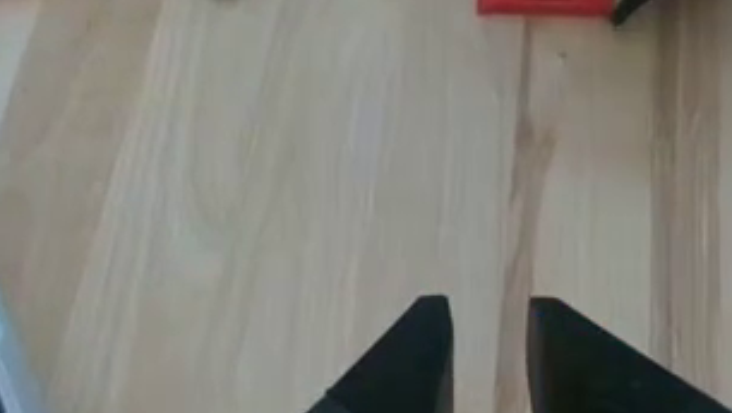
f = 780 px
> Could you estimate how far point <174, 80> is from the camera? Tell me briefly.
Approximately 29.1 centimeters.
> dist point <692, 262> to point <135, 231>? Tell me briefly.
18.6 centimeters
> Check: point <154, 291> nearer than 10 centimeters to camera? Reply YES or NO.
NO
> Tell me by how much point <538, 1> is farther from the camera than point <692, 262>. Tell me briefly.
Approximately 3.8 centimeters.
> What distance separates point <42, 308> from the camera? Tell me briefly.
It's 26.2 centimeters away.
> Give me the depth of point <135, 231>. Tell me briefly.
27.0 centimeters from the camera.
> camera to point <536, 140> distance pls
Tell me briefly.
It's about 26.8 centimeters away.
